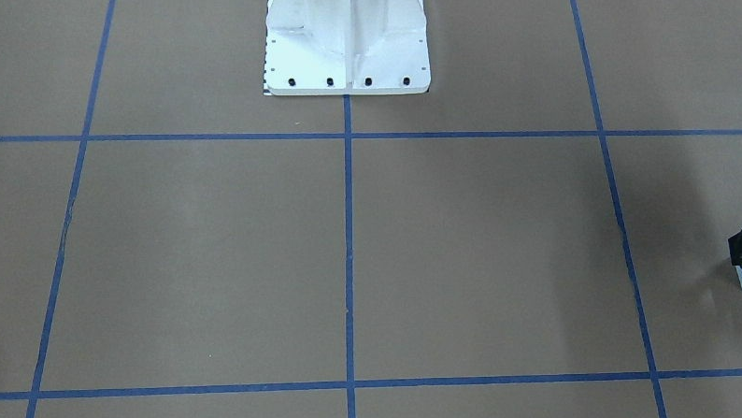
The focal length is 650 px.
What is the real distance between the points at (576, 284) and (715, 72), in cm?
49.0
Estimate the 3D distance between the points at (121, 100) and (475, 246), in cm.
59.7
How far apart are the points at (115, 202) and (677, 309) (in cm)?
81.0
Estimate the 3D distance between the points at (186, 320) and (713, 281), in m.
0.739
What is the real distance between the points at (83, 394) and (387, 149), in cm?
55.0
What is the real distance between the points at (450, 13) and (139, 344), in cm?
75.6
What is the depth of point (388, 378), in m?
0.839
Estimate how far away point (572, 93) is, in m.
1.060
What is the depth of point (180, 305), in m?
0.872
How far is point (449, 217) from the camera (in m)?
0.945
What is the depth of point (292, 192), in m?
0.954
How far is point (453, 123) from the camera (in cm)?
101.9
